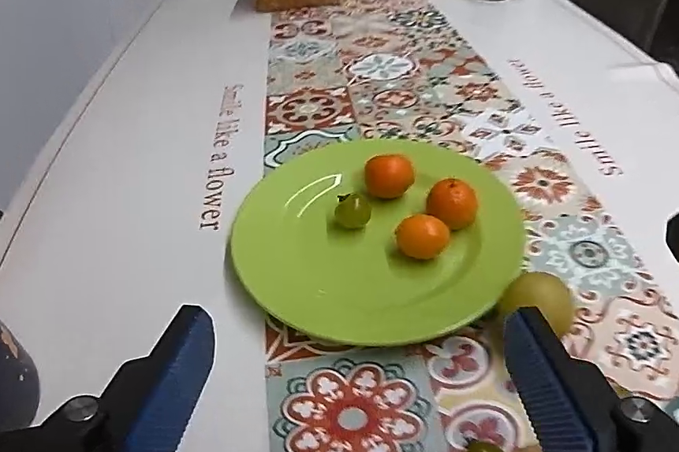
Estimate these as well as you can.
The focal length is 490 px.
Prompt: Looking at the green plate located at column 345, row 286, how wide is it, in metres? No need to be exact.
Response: 0.21 metres

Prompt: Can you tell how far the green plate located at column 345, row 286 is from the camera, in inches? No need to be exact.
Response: 13 inches

